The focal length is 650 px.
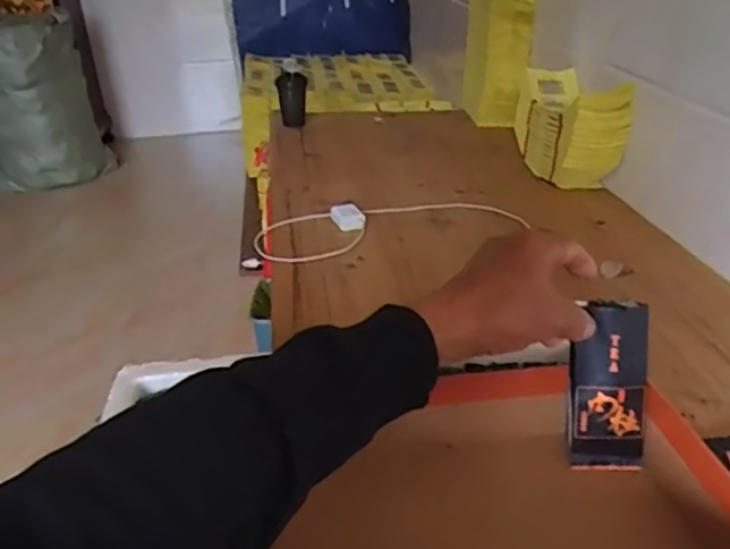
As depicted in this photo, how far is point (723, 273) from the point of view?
42.40 inches

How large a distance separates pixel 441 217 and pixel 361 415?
0.903 metres

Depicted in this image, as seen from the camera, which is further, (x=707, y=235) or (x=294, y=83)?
(x=294, y=83)

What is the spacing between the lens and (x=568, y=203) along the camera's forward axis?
4.619ft

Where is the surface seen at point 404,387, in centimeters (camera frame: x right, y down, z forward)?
(2.4, 6.8, 39.3)

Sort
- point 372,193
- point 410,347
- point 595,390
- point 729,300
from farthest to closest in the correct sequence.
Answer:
point 372,193 → point 729,300 → point 595,390 → point 410,347

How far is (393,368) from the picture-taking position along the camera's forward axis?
15.39 inches

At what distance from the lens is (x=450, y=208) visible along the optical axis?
1279 millimetres

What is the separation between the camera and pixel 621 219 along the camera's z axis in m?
1.327

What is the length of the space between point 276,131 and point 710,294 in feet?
4.003

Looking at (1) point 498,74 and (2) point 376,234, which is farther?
(1) point 498,74

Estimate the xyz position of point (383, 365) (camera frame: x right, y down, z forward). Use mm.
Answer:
(11, 54, 389)

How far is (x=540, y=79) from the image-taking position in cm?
156.9

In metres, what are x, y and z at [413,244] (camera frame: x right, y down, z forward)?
(0.088, -0.055, 1.194)

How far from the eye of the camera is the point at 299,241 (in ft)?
4.023

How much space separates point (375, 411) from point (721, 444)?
0.514 m

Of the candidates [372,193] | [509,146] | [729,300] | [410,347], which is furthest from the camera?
[509,146]

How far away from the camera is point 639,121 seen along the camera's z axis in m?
1.267

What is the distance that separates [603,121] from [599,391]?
98.1 centimetres

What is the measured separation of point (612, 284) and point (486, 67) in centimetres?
94.9

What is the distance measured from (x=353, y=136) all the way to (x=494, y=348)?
4.766ft

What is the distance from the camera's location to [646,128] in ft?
4.106
